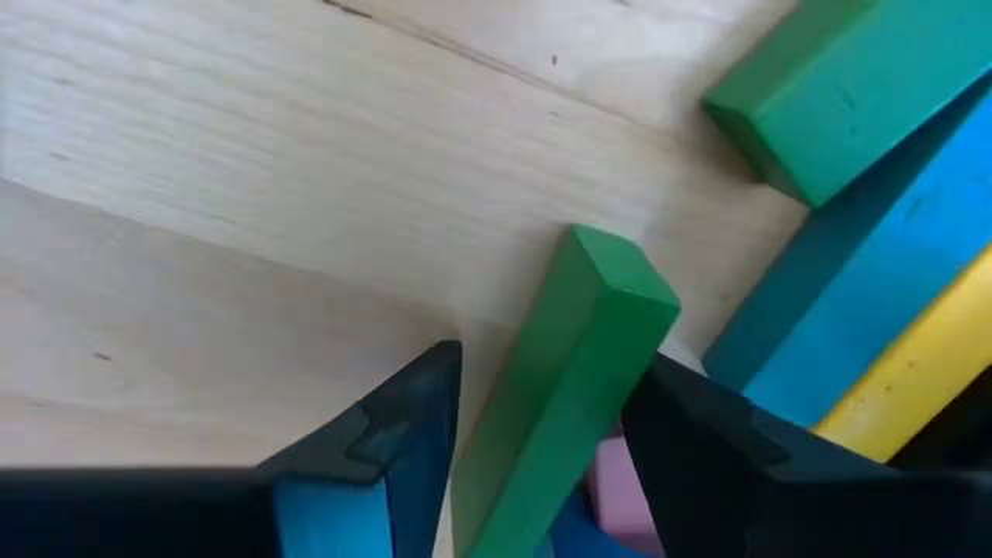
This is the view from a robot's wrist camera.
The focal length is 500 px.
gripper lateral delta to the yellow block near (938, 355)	81 mm right
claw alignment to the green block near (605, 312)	7 mm right, 23 mm up
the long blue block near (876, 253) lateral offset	57 mm right
